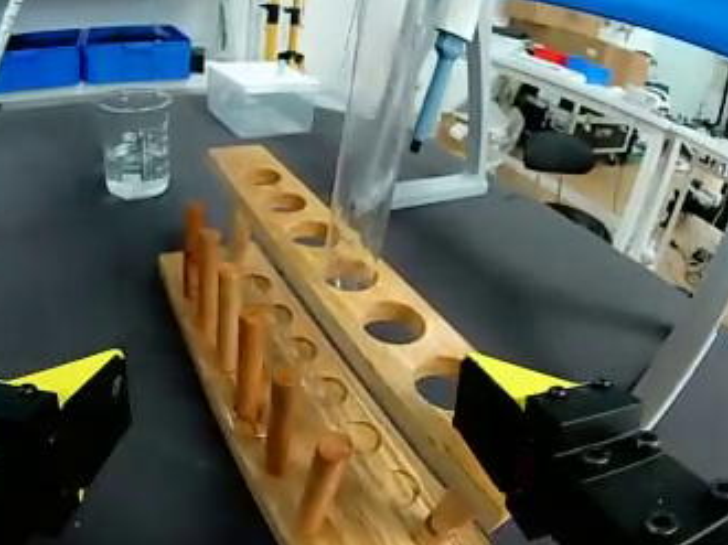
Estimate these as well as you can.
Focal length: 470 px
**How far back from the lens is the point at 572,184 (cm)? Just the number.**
286.6

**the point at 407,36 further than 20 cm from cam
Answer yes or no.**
No.

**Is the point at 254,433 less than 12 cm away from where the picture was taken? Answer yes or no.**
No.

